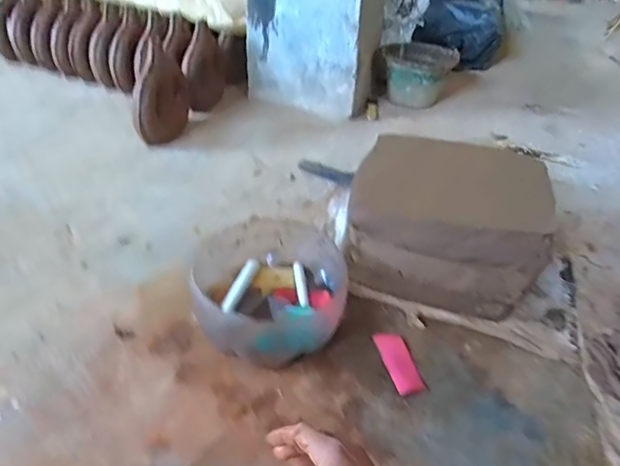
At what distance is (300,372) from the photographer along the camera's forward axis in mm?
704

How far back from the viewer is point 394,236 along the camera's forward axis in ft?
2.409

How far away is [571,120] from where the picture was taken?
1.457 meters

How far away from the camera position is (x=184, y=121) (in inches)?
51.62

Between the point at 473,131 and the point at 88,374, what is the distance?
1.262 m

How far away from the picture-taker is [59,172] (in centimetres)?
107.4

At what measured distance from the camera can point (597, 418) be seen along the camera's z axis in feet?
2.182

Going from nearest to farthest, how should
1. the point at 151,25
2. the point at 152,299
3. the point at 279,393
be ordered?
1. the point at 279,393
2. the point at 152,299
3. the point at 151,25

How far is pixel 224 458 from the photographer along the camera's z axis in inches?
23.30

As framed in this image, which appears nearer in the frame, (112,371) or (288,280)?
(112,371)

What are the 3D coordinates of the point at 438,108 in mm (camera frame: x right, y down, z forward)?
(413, -400, 1488)

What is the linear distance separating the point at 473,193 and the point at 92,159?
0.884m

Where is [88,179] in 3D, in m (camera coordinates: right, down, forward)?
(-0.507, -0.122, 1.060)

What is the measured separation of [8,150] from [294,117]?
2.423ft

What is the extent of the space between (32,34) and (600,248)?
1.673 m

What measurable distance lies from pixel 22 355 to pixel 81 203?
394 millimetres

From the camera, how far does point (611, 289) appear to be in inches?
33.63

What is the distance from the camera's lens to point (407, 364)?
72.2 centimetres

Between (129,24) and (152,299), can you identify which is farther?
(129,24)

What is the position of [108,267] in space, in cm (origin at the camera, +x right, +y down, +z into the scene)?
(-37.1, 6.4, 85.2)

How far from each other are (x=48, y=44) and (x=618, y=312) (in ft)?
5.459

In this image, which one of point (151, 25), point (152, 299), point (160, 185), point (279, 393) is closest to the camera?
point (279, 393)

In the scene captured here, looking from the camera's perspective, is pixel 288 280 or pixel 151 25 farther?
pixel 151 25
